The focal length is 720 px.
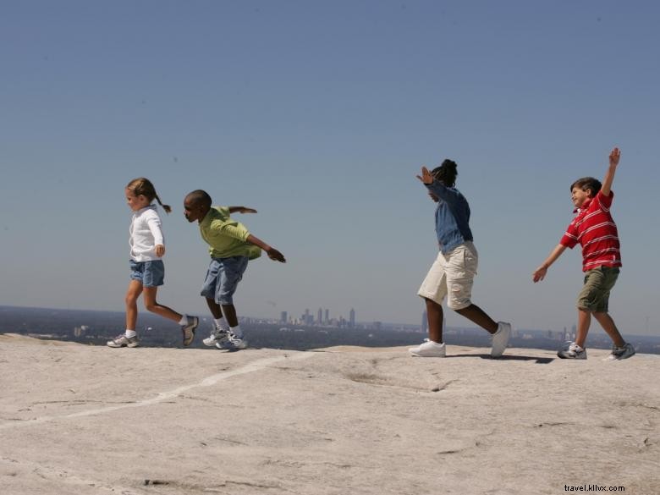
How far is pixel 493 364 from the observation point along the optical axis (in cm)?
763

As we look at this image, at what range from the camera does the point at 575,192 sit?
8125 millimetres

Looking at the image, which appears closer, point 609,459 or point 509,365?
point 609,459

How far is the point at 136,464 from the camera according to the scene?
420cm

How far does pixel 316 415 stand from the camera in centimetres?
577

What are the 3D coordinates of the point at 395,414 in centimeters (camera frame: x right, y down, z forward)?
(54, 138, 597)

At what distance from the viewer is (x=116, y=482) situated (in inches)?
152

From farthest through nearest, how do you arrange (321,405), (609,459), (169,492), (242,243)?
(242,243)
(321,405)
(609,459)
(169,492)

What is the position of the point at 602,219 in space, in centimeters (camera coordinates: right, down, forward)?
(293, -30, 774)

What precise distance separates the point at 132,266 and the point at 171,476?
5351mm

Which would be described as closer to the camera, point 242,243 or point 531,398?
point 531,398

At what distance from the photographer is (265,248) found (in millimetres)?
8367

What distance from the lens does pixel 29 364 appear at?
8.15 meters

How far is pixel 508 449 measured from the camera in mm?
5191

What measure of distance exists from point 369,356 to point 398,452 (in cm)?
337

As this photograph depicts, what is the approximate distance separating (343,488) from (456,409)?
86.4 inches

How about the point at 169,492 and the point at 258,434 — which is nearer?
the point at 169,492

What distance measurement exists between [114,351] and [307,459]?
453 cm

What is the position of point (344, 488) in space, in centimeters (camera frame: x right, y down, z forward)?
(9, 139, 417)

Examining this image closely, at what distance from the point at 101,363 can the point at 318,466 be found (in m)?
4.20

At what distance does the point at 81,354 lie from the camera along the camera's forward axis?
8.48 meters

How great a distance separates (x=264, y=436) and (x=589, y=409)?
2822 mm

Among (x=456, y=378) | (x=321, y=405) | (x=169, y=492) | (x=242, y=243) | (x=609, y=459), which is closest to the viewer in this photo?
(x=169, y=492)
